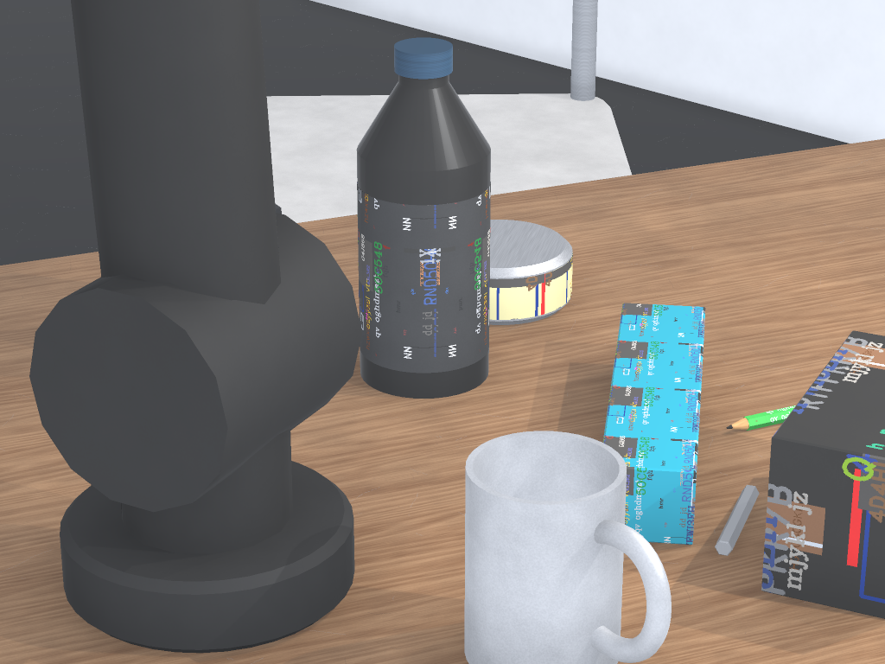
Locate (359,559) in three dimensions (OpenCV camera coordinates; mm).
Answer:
(-38, 105, 1024)

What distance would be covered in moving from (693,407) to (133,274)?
0.306 metres

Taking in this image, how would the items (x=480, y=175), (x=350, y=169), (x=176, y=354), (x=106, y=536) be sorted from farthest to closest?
(x=350, y=169)
(x=480, y=175)
(x=106, y=536)
(x=176, y=354)

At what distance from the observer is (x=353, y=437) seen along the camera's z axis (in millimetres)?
1140

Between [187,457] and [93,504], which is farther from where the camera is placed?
[93,504]

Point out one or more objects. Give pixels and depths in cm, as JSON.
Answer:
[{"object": "mug", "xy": [553, 554], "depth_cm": 89.6}]

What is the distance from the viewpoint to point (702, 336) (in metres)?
1.160

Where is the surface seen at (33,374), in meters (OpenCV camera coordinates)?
(-0.172, 0.018, 0.939)

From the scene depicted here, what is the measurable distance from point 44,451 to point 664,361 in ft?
1.038

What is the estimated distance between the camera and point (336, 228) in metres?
1.410

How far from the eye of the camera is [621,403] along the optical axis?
1.087 meters

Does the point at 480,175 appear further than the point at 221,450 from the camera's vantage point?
Yes

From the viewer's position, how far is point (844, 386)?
3.322 ft

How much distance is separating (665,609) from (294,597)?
0.545ft

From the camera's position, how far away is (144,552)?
0.959 m

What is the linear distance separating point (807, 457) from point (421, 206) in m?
0.270

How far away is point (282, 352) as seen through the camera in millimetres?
930

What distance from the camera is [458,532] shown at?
1.048 metres
